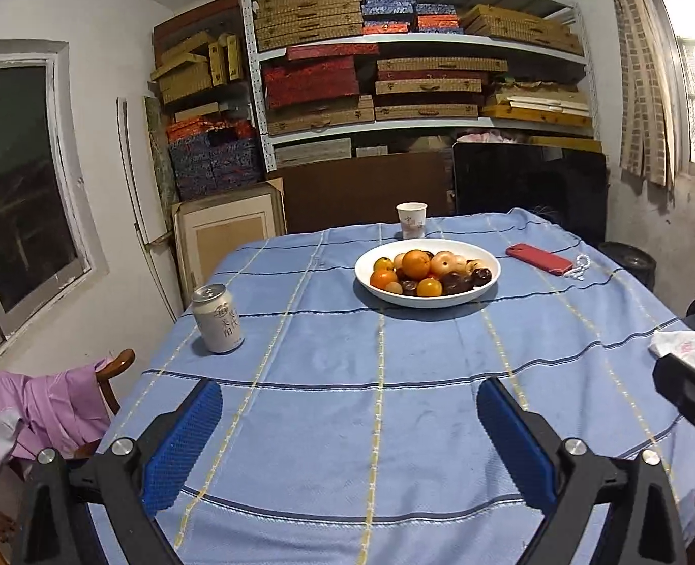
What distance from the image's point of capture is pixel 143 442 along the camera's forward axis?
0.218 feet

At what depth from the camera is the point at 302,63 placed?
46.59 inches

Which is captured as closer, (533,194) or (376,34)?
(376,34)

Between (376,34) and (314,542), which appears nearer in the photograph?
(314,542)

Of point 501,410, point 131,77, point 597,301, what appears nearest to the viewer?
point 501,410

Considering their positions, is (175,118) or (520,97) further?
(175,118)

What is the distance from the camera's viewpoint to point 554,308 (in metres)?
0.418

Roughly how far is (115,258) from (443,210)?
5.357 feet

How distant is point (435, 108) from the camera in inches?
52.75

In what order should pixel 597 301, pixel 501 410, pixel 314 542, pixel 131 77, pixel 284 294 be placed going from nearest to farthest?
pixel 501 410 < pixel 314 542 < pixel 597 301 < pixel 284 294 < pixel 131 77

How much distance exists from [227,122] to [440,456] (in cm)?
218.1

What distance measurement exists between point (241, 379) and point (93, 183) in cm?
131.7

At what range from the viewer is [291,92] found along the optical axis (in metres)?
1.251

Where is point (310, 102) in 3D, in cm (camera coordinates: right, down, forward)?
(-17.8, -87.8, 133.8)

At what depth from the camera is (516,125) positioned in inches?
52.50

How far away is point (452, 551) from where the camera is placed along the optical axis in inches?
6.23

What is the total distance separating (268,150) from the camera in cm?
147.7

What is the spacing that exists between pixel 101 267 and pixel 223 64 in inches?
48.19

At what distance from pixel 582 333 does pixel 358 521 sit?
0.372m

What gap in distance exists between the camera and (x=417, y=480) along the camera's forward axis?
227 millimetres

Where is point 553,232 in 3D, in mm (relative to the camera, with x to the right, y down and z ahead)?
(531, -135, 675)

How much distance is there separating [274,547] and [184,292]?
1694 mm

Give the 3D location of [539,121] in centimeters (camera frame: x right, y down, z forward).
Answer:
(102.6, -87.7, 128.9)
